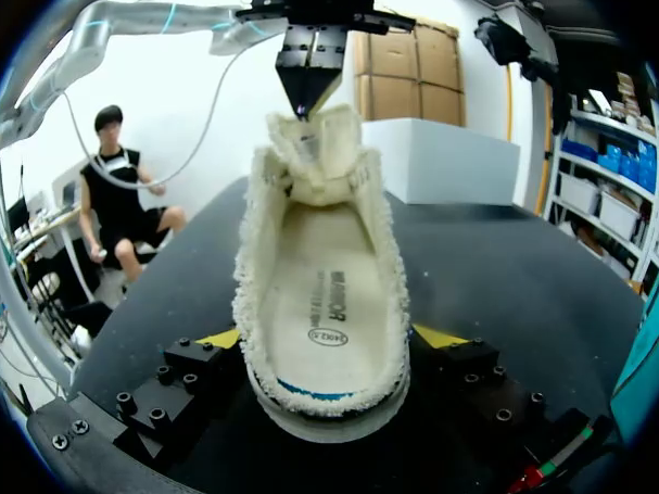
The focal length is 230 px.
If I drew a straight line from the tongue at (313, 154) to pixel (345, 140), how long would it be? about 23mm
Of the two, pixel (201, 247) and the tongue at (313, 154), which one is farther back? pixel (201, 247)
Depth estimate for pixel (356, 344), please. about 93mm
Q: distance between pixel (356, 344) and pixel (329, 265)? about 50mm
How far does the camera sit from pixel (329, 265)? about 129mm
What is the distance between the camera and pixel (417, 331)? about 100mm
